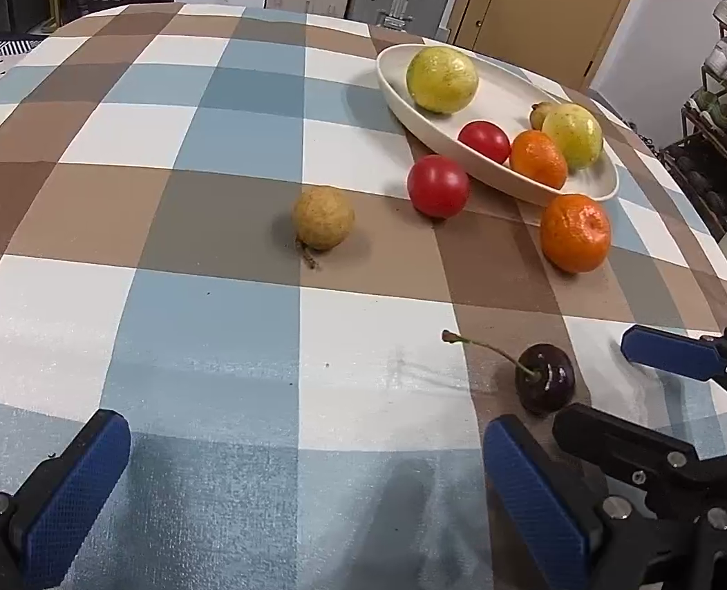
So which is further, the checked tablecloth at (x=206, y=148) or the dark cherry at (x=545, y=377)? the checked tablecloth
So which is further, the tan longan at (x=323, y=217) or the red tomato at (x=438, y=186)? the red tomato
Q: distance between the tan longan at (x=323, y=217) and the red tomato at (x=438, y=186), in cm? 6.3 centimeters
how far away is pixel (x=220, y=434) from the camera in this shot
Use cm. 12.1 centimeters
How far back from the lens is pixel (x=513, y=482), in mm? 96 millimeters
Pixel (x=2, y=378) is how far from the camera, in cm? 10.4 centimeters
